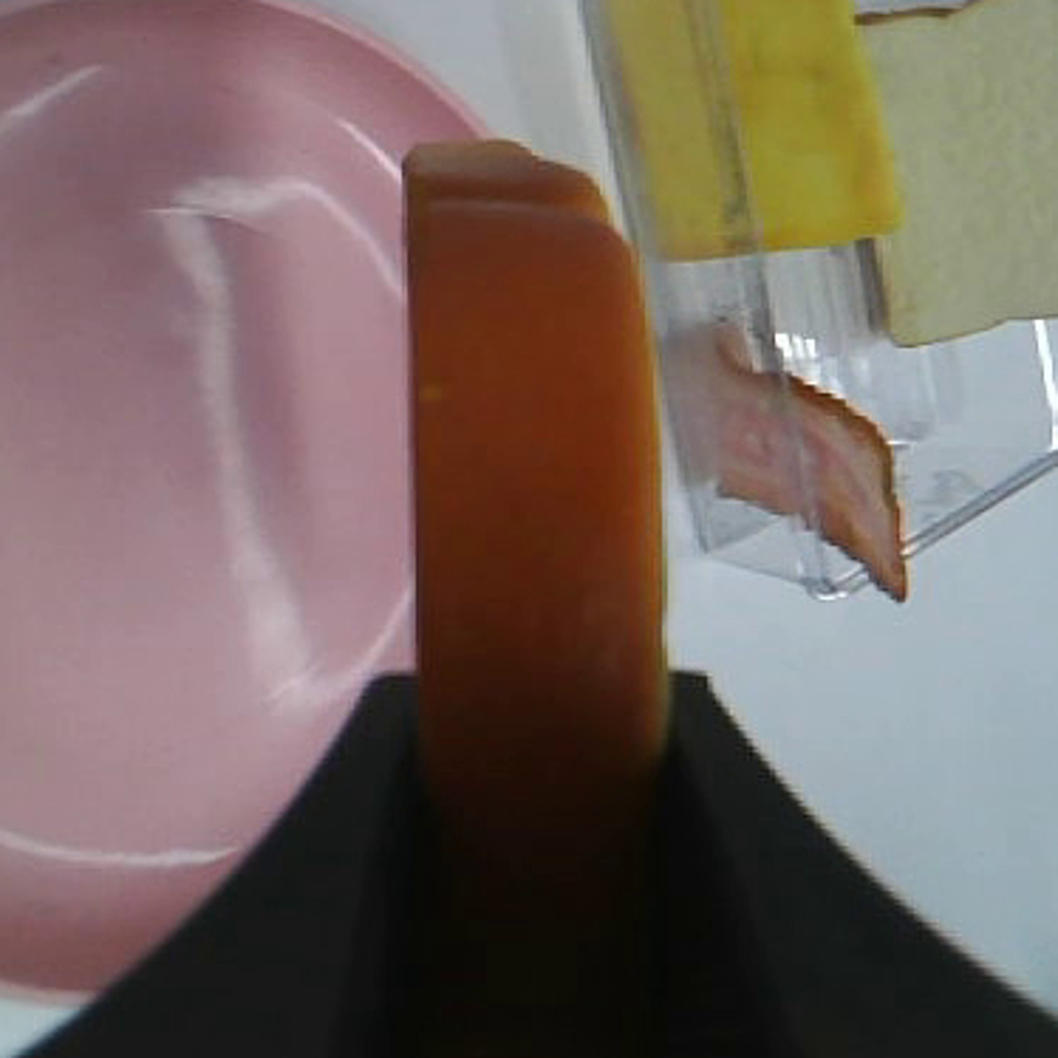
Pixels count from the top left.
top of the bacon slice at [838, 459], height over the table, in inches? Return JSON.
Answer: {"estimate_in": 3.7}
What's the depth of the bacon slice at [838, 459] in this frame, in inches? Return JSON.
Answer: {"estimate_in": 14.2}
